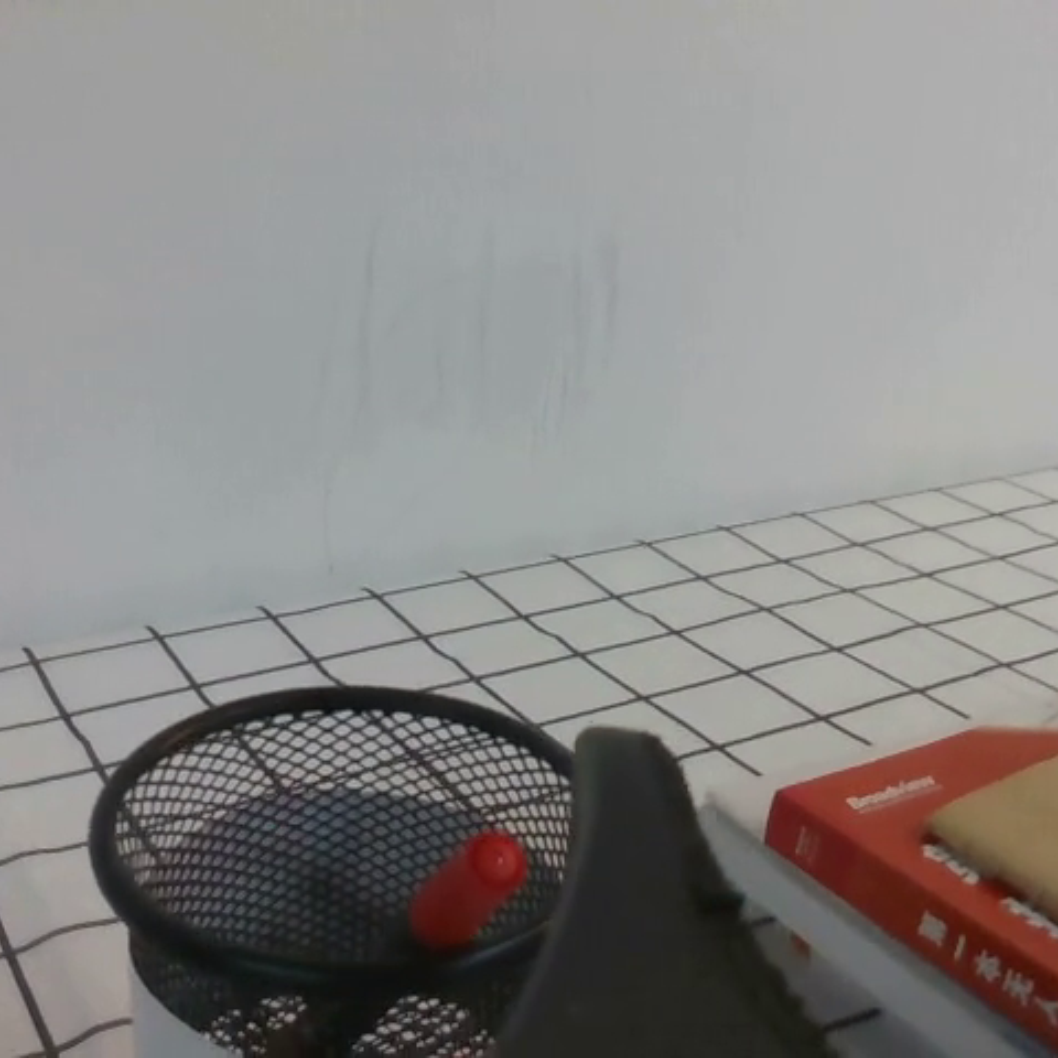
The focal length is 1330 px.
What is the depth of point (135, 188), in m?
0.479
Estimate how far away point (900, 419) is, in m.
0.692
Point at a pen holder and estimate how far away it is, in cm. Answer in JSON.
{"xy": [331, 849], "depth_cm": 28.0}
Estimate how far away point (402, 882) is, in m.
0.278
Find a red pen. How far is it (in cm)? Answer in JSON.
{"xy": [466, 884], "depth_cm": 19.8}
